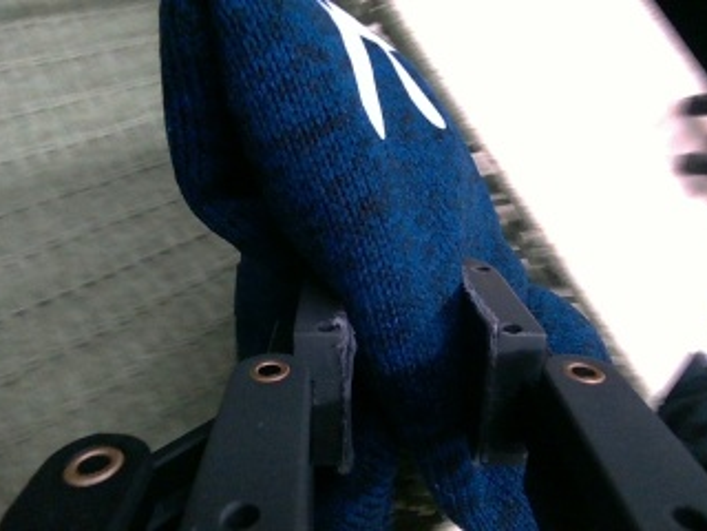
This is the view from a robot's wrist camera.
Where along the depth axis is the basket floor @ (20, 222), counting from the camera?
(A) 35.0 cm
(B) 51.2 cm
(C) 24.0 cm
C
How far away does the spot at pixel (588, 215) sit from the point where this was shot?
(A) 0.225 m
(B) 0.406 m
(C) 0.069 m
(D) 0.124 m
B
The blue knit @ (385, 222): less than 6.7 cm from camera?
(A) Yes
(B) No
B
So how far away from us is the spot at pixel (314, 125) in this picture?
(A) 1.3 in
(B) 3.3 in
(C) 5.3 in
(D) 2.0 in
B
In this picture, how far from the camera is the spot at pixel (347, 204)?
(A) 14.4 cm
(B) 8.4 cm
B
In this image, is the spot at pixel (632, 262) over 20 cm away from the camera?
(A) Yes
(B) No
A
